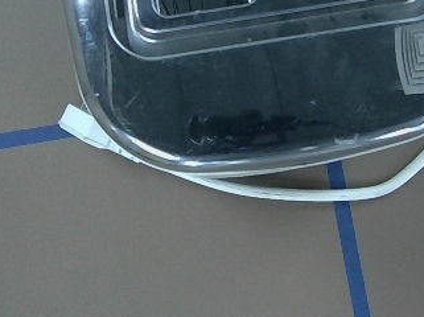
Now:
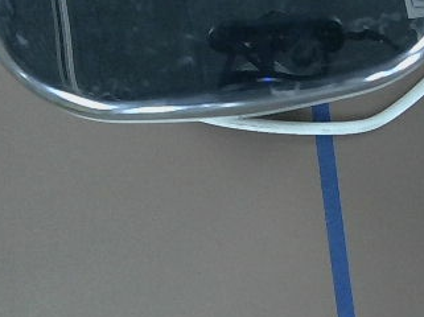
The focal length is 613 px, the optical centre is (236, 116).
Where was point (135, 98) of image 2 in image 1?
[220, 151]
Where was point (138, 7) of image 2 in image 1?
[220, 75]
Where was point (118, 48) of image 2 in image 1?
[204, 109]
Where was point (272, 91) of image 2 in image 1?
[336, 141]
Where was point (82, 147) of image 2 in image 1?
[116, 222]
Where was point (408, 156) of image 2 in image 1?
[420, 217]
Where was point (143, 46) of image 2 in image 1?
[225, 107]
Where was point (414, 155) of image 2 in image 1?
out of view
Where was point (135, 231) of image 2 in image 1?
[168, 302]
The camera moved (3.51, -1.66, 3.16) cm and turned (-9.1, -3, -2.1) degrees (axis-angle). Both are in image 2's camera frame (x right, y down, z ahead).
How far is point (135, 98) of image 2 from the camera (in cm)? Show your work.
Match in image 1: (220, 151)
Lens distortion: small
Without the rotation = (220, 151) rotated by (9.1, 3, 2.1) degrees = (253, 53)
Shift in x = 253 - 135 = 118 px
Pixels from centre = 253 - 236 = 17 px
Depth = (focal length × move right - pixels from centre × move ahead) / shift = (613 × 3.51 - 17 × 3.16) / 118 = (2151.63 - 53.72) / 118 = 2097.91 / 118 = 17.8 cm
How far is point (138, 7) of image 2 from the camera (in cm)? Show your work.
Match in image 1: (220, 75)
Lens distortion: small
Without the rotation = (220, 75) rotated by (9.1, 3, 2.1) degrees = (256, -25)
Shift in x = 256 - 138 = 118 px
Pixels from centre = 256 - 236 = 20 px
Depth = (focal length × move right - pixels from centre × move ahead) / shift = (613 × 3.51 - 20 × 3.16) / 118 = (2151.63 - 63.2) / 118 = 2088.43 / 118 = 17.7 cm
